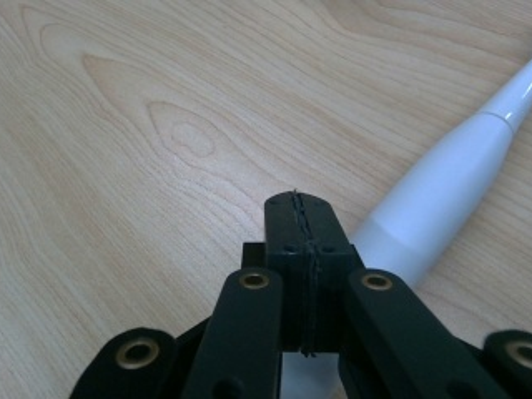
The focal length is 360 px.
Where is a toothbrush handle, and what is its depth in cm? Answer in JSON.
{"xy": [404, 235], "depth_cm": 9.7}
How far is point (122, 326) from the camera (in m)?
0.126
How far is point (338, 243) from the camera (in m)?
0.081
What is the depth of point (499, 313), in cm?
11.4
